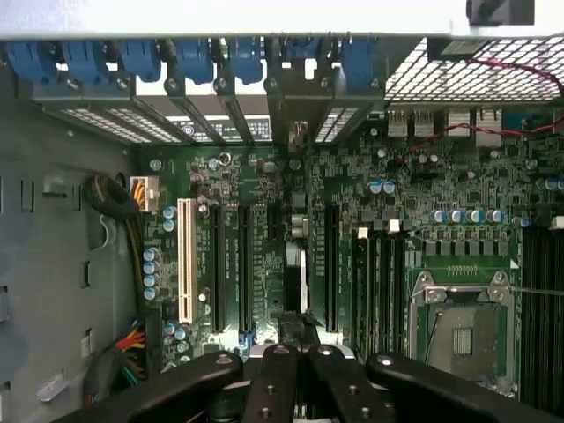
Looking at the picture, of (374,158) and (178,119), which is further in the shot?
(374,158)

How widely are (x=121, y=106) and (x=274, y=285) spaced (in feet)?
0.510

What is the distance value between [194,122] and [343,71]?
8.8 centimetres

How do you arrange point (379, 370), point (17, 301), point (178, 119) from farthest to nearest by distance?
point (178, 119), point (17, 301), point (379, 370)

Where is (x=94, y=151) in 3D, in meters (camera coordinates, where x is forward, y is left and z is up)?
(0.201, 0.109, 0.038)

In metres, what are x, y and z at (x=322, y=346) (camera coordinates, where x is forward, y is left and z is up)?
(0.116, -0.014, -0.044)

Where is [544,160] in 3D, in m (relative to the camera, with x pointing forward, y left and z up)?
(0.249, -0.191, 0.040)

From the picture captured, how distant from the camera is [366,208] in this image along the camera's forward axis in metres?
0.250

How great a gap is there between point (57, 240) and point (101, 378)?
0.265ft

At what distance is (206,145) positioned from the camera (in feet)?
0.819

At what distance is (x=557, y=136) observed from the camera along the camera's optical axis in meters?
0.249

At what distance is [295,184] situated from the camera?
0.822 ft

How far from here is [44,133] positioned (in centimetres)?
15.8

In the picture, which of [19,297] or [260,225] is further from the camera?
[260,225]

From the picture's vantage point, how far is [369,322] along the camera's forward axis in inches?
9.86

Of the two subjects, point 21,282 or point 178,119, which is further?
point 178,119

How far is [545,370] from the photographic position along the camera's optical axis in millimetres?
249

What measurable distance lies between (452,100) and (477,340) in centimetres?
17.1

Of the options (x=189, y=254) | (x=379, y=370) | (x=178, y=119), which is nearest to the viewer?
(x=379, y=370)

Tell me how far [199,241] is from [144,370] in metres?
0.093

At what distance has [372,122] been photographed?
0.780 ft

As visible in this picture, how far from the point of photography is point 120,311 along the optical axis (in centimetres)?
23.0

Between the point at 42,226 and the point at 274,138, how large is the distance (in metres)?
0.139
